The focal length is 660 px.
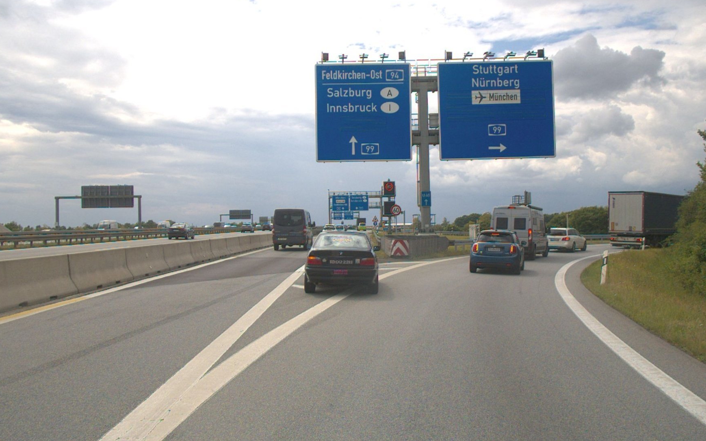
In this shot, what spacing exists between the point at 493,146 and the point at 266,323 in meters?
31.6

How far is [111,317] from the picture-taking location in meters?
10.6

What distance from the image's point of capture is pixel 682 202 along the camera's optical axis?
1301 inches

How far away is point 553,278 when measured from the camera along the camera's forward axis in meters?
20.7

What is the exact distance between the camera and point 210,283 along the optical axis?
54.9 ft

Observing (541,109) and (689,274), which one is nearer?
(689,274)

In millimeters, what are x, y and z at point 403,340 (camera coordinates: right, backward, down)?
(688, -8854, 1547)

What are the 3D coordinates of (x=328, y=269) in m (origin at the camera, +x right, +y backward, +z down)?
(-0.53, -13.83, 0.99)

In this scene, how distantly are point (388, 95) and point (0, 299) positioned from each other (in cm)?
3076

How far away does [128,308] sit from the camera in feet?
38.9

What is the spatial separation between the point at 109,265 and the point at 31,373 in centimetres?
1005

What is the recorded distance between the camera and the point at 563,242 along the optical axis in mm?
40917

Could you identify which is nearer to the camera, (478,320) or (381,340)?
(381,340)

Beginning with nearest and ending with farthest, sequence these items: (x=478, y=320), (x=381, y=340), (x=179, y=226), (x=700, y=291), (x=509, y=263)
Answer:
(x=381, y=340), (x=478, y=320), (x=700, y=291), (x=509, y=263), (x=179, y=226)

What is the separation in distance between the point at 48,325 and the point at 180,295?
4.46 m

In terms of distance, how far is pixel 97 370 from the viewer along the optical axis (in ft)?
22.4

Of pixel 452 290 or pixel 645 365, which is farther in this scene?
pixel 452 290

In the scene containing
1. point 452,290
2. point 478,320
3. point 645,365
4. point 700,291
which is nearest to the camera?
point 645,365

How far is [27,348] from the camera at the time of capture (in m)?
8.02

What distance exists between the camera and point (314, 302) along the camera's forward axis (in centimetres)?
1287

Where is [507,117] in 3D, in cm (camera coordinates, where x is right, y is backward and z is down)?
(933, -3968, -590)

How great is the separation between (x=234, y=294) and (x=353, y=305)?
122 inches

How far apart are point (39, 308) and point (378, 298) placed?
6.52m
